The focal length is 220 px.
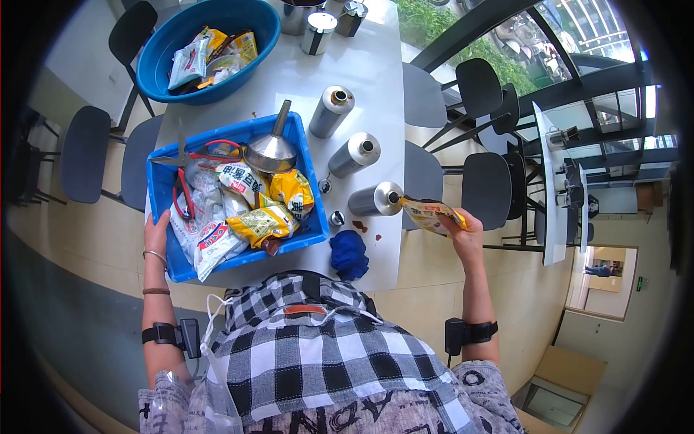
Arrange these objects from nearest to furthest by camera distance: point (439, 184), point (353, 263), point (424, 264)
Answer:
1. point (353, 263)
2. point (439, 184)
3. point (424, 264)

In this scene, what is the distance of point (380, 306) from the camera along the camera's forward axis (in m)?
1.765

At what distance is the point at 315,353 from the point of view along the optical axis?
175 millimetres

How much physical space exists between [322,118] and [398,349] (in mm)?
439

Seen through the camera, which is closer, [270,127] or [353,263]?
[270,127]

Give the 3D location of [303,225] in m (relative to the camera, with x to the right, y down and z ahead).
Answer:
(-0.095, 0.017, 0.488)

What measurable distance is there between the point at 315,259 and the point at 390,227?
0.718 feet

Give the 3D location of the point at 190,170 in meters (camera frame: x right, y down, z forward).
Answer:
(-0.332, -0.100, 0.381)

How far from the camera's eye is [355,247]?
0.517 meters

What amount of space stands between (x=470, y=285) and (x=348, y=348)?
10.21 inches

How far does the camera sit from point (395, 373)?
0.538 ft

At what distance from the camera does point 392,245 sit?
1.972 feet

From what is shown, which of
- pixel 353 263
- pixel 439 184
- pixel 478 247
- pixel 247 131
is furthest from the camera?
pixel 439 184

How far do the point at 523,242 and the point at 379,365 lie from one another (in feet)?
6.722

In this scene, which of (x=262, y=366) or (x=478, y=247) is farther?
(x=478, y=247)

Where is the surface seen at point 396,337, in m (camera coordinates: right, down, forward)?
(0.052, 0.126, 0.206)

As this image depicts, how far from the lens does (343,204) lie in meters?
0.560

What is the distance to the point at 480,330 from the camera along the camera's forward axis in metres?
0.304

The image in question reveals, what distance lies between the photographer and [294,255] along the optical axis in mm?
508

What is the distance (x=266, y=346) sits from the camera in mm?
167

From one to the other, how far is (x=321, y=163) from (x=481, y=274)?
1.435 feet

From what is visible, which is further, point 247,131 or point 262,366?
point 247,131

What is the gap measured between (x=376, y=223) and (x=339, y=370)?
1.454 ft
